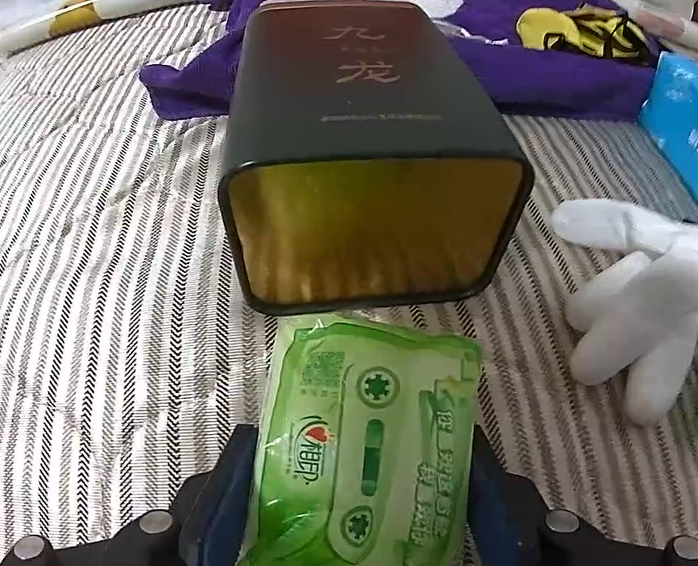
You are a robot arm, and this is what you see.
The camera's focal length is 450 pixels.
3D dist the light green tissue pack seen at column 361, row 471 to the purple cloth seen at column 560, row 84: 22.4 centimetres
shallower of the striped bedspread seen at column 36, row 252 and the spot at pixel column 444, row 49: the spot at pixel column 444, row 49
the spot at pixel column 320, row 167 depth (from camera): 10.1 centimetres
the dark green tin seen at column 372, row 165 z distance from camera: 10.2 centimetres
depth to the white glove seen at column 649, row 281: 12.1 centimetres
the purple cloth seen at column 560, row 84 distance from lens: 21.1 centimetres
